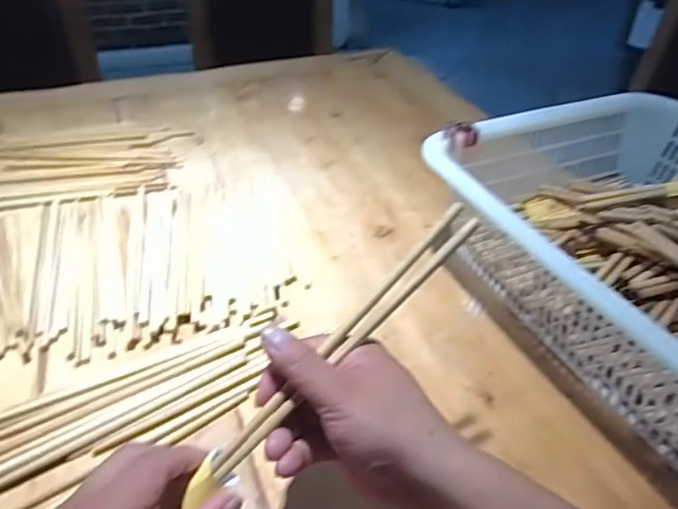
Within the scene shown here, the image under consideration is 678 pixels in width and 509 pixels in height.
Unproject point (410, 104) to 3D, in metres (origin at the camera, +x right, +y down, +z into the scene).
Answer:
(0.124, -0.258, 0.936)

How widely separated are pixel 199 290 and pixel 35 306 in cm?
15.6

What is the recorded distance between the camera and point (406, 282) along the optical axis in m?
0.34

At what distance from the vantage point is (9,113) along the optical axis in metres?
0.88

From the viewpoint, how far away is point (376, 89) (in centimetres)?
98.1

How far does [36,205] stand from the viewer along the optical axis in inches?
26.46

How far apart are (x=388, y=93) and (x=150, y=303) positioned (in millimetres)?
624

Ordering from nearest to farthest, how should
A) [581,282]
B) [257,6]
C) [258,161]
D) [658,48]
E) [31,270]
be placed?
[581,282]
[31,270]
[258,161]
[658,48]
[257,6]

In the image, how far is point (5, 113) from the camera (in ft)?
2.89

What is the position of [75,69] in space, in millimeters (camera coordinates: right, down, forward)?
(-661, -463, 1363)

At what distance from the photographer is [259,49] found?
170.0 centimetres

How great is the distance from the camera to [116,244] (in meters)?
0.60

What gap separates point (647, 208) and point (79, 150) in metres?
0.71

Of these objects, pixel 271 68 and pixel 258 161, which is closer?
pixel 258 161

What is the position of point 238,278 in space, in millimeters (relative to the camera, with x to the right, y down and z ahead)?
(-104, 24, 559)

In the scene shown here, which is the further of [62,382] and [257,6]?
[257,6]

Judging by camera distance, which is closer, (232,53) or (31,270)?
(31,270)

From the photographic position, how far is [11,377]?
0.47m

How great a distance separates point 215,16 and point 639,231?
1497 millimetres

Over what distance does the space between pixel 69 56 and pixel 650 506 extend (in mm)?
1472

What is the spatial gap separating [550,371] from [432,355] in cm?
10.6

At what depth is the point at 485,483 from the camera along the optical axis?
28.0cm

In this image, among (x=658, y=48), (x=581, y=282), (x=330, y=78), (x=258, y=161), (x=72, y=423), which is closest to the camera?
(x=581, y=282)
